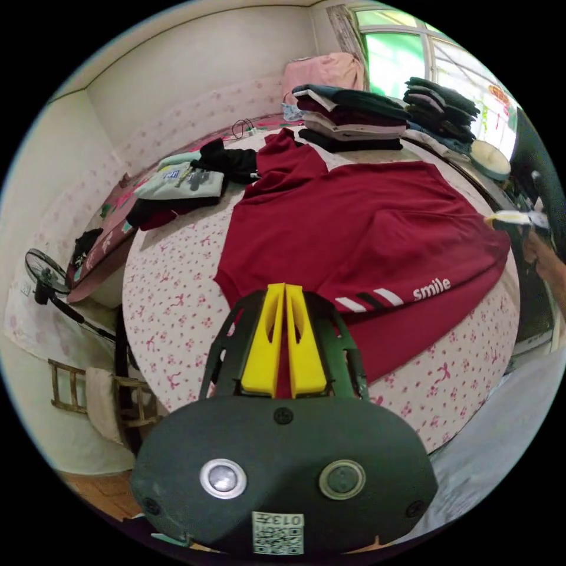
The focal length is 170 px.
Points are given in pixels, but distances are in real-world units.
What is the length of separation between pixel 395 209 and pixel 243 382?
0.35 metres

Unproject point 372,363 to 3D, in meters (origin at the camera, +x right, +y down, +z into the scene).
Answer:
(0.095, 0.085, 0.157)

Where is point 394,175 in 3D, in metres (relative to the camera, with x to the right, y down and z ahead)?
(0.279, -0.284, 0.314)

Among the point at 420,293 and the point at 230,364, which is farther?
the point at 420,293

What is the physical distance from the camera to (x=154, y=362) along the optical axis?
0.20 m

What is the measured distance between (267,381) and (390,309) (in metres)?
0.18

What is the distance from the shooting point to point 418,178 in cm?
29.8

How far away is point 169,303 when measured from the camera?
0.808 ft

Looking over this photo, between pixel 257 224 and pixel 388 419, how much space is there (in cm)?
30.1

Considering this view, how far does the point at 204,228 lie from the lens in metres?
0.32

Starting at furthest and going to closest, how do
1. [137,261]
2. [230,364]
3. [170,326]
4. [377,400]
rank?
[137,261] → [170,326] → [377,400] → [230,364]

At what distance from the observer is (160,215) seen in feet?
1.06

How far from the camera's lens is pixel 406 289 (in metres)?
0.18

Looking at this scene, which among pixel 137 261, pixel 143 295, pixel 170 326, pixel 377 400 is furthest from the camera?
pixel 137 261

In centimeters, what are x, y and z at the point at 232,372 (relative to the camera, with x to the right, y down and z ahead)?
(-2.3, 3.7, 6.4)

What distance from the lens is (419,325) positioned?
0.16 m

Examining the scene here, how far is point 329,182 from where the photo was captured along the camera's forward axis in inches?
12.37

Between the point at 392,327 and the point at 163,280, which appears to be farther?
the point at 163,280

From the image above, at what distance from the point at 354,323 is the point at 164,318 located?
290 millimetres

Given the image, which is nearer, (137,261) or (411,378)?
(411,378)

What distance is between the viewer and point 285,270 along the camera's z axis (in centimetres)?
22.9

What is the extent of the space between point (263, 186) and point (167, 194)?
222 mm

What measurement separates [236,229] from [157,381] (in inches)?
11.45
